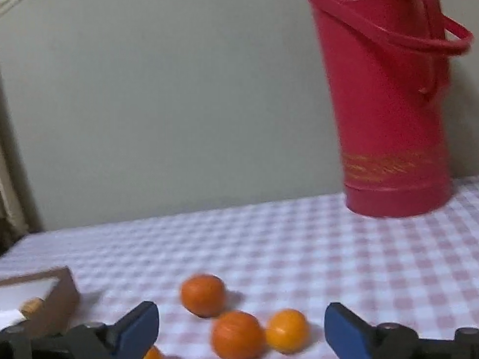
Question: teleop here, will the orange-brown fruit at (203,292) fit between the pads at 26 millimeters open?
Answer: no

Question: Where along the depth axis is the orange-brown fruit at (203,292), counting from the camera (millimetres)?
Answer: 304 millimeters

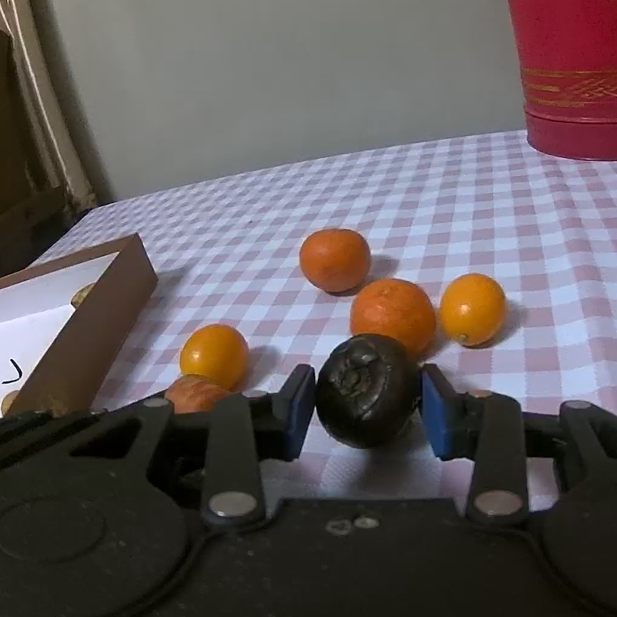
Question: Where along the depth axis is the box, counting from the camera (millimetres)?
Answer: 323 millimeters

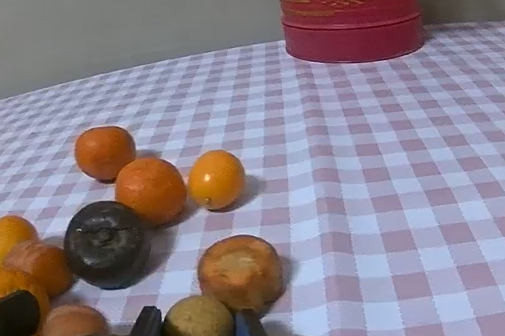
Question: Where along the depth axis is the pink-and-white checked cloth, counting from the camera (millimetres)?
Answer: 200 millimeters

